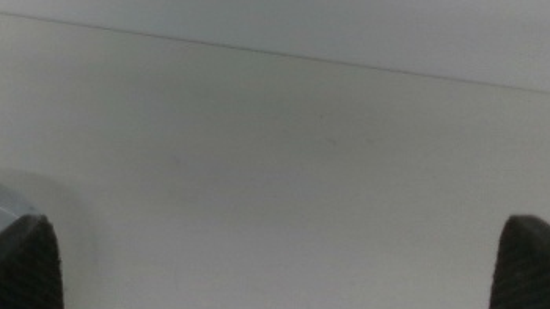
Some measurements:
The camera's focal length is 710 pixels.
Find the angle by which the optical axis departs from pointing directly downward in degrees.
39°
